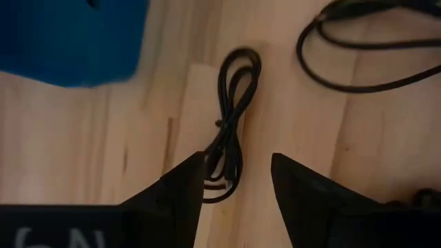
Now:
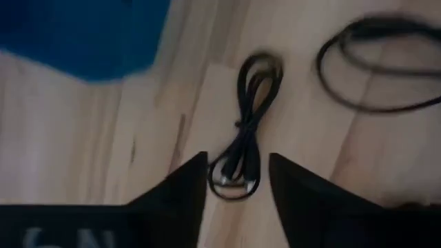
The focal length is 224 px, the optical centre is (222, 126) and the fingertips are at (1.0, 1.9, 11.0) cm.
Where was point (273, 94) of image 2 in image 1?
[255, 88]
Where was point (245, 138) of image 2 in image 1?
[225, 136]
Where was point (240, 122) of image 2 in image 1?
[221, 120]
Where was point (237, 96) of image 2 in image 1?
[218, 95]
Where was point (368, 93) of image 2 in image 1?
[357, 72]
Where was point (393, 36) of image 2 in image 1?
[372, 12]
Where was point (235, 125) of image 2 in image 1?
[215, 124]
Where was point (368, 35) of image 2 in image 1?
[345, 14]
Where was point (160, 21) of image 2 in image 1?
[140, 28]
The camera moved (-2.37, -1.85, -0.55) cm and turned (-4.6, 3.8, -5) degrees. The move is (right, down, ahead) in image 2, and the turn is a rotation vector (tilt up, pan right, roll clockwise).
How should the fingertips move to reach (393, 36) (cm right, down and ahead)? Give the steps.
Same point in image 1: (372, 12)
Lens distortion: small
Without the rotation = (372, 12) rotated by (4.6, -3.8, 5) degrees = (367, 7)
Parallax in y = 7 - 36 = -29 px
Pixels from centre = 7 - 126 = -119 px
Depth = (focal length * move down - pixels from centre * move ahead) / parallax = (224 * (-1.85) - (-119) * (-0.55)) / (-29) = (-414.4 - 65.45) / (-29) = -479.85 / (-29) = 16.5 cm
Right of the camera ≈ 12.8 cm
Down from the camera ≈ -6.8 cm
From the fingertips = (right, down, depth) - fingertips = (12.8, -6.8, 16.5) - (1.0, 1.9, 11.0) = (11.8, -8.7, 5.5) cm
If I closed now, would that point be between the fingertips? no
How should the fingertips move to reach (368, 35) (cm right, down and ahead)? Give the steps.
Same point in image 1: (345, 14)
Lens distortion: small
Without the rotation = (345, 14) rotated by (4.6, -3.8, 5) degrees = (341, 6)
Parallax in y = 6 - 35 = -29 px
Pixels from centre = 6 - 126 = -120 px
Depth = (focal length * move down - pixels from centre * move ahead) / parallax = (224 * (-1.85) - (-120) * (-0.55)) / (-29) = (-414.4 - 66) / (-29) = -480.4 / (-29) = 16.6 cm
Right of the camera ≈ 11.1 cm
Down from the camera ≈ -6.8 cm
From the fingertips = (right, down, depth) - fingertips = (11.1, -6.8, 16.6) - (1.0, 1.9, 11.0) = (10.1, -8.7, 5.6) cm
If I closed now, would that point be between the fingertips? no
